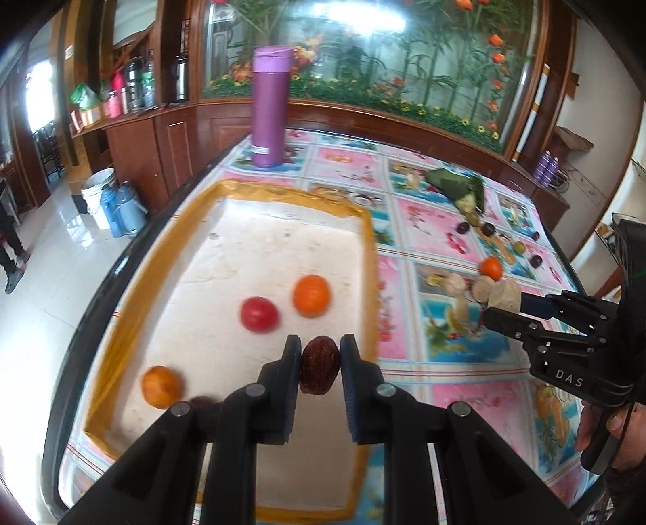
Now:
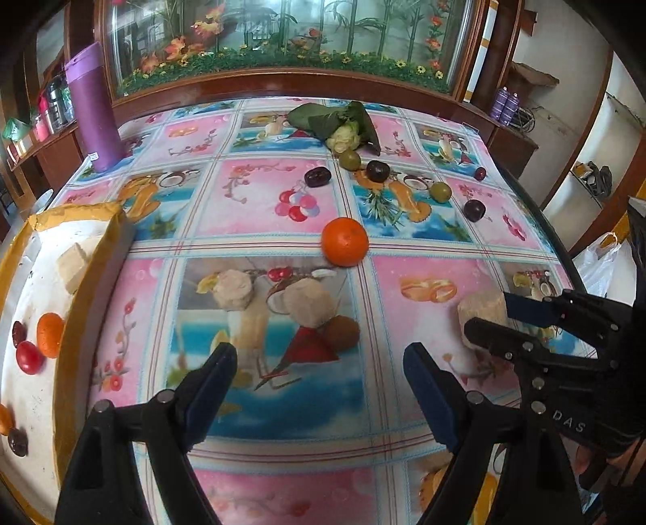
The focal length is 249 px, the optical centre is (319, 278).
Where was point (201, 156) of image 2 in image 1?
[374, 187]
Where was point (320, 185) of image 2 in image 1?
[463, 233]
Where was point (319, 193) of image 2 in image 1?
[464, 238]
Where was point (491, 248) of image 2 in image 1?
[545, 285]
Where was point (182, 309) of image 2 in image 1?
[422, 292]
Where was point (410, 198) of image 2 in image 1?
[504, 249]
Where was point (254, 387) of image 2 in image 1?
[469, 336]
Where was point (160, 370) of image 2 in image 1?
[421, 326]
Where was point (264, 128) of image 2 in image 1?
[406, 177]
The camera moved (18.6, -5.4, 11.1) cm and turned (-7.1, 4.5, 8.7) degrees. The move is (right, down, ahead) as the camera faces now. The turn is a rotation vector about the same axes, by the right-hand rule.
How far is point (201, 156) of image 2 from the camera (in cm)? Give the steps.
In image 1: (374, 187)
Lens distortion: too large to triangulate
Estimated depth ≈ 26.6 cm
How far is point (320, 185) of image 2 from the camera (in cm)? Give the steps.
In image 1: (463, 233)
Lens distortion: too large to triangulate
Estimated depth ≈ 23.7 cm
